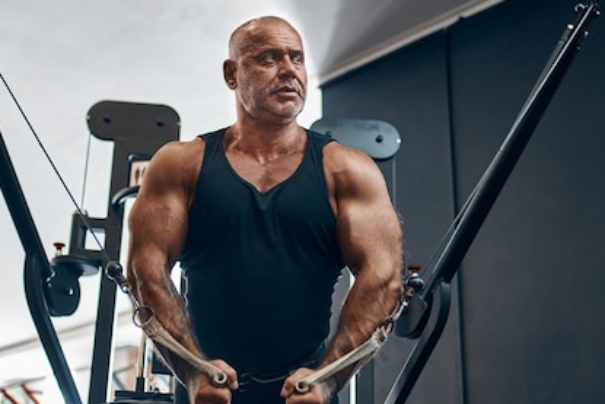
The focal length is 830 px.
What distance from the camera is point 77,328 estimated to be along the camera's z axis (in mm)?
8967

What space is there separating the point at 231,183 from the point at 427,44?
2670 millimetres

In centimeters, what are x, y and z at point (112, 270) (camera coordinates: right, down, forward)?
(-31, 11, 132)

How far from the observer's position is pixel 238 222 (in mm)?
1298

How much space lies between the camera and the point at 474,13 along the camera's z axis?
12.1 ft

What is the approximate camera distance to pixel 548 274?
300 centimetres

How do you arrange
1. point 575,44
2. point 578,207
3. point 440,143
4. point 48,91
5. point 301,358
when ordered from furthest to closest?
point 48,91
point 440,143
point 578,207
point 575,44
point 301,358

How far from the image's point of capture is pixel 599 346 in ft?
9.10

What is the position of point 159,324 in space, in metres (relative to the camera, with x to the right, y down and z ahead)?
(-0.21, 0.18, 1.18)

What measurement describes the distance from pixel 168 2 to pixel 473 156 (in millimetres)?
1589

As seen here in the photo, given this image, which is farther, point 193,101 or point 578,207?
point 193,101

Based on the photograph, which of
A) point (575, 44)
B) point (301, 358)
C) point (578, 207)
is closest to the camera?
point (301, 358)

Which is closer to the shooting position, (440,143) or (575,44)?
(575,44)

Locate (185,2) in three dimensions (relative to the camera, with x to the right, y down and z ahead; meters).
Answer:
(-0.55, -0.93, 3.88)

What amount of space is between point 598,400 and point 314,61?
2.14 metres

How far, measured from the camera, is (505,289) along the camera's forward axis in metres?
3.11

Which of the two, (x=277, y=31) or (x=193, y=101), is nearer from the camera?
(x=277, y=31)

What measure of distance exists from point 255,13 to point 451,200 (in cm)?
134

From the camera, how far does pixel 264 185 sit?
1.34m

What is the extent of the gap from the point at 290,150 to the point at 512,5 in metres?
2.46

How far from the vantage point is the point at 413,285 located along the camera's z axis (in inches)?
50.5

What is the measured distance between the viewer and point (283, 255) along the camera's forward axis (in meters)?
1.29

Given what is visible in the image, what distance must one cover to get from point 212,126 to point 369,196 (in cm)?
375
